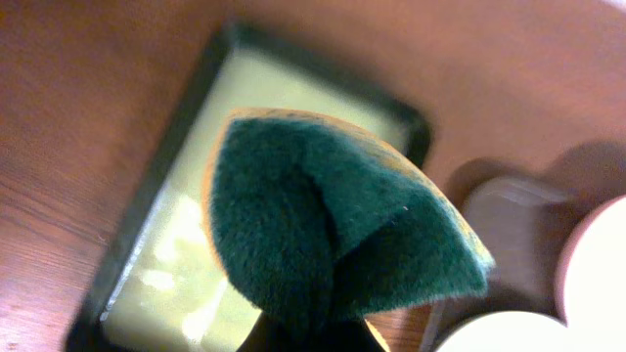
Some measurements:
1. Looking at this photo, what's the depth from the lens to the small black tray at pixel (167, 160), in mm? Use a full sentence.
In camera coordinates, the small black tray at pixel (167, 160) has a depth of 247 millimeters.
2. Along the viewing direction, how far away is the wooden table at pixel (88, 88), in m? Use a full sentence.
The camera sees the wooden table at pixel (88, 88) at a depth of 0.254 meters.
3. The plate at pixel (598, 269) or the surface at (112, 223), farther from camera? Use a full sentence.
Between the surface at (112, 223) and the plate at pixel (598, 269), the one that lies farther from the camera is the plate at pixel (598, 269).
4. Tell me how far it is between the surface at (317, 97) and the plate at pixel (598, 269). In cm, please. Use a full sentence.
distance from the surface at (317, 97) to the plate at pixel (598, 269) is roughly 33.6 centimeters
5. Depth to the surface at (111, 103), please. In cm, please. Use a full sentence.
Looking through the camera, the surface at (111, 103) is about 25.7 centimeters away.
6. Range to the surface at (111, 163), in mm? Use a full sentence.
The distance between the lens and the surface at (111, 163) is 254 millimeters.
